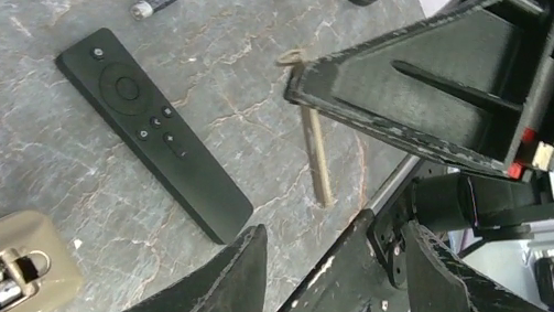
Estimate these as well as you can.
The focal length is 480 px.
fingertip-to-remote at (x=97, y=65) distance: 20 centimeters.
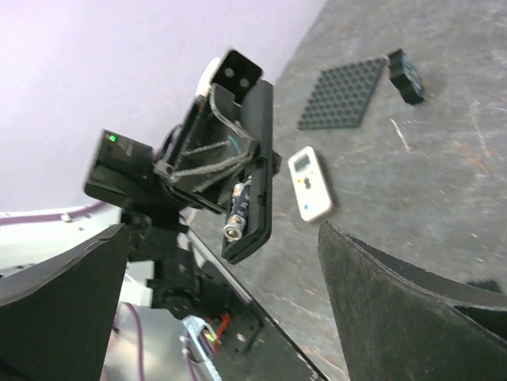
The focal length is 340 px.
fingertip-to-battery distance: 4 centimeters.
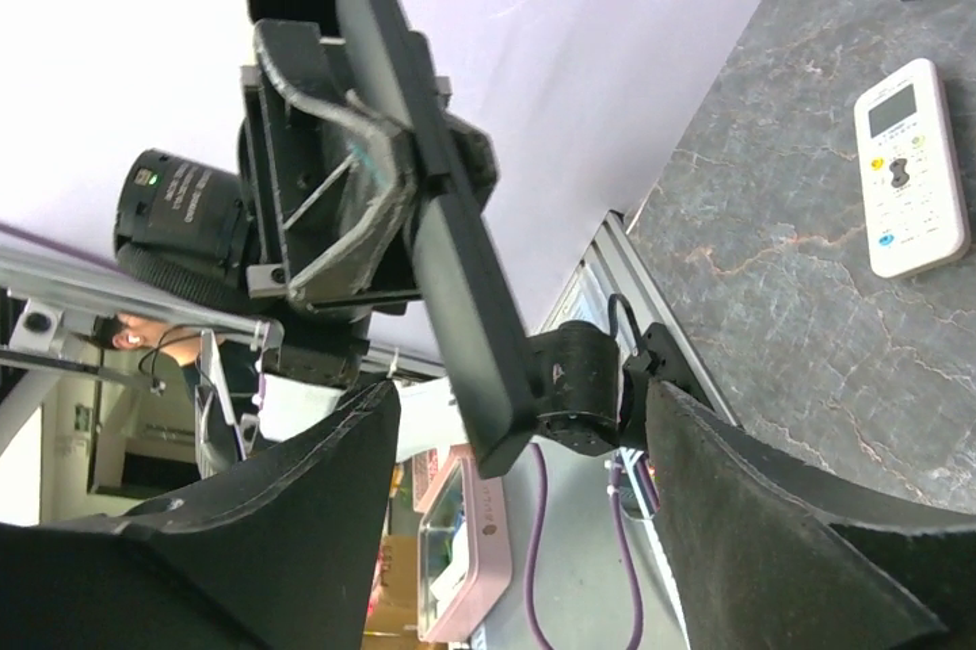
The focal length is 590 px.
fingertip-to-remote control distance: 31 centimeters.
